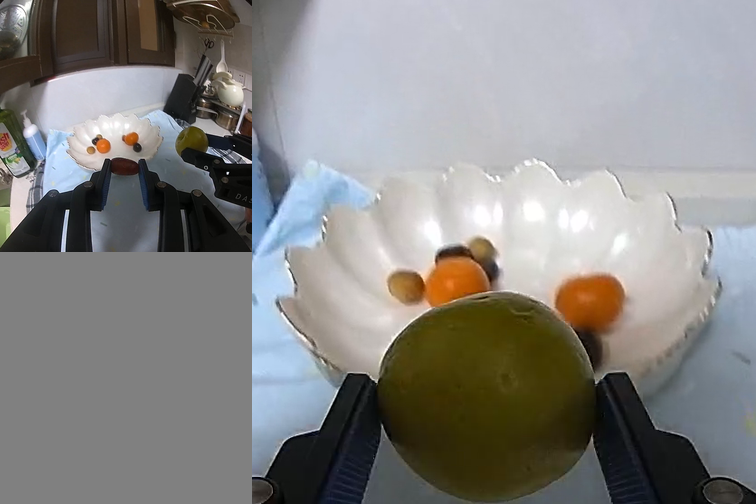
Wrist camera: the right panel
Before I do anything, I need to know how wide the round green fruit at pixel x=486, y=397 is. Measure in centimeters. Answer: 4.5 cm
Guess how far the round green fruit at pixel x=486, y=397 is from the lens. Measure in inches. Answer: 4.0 in
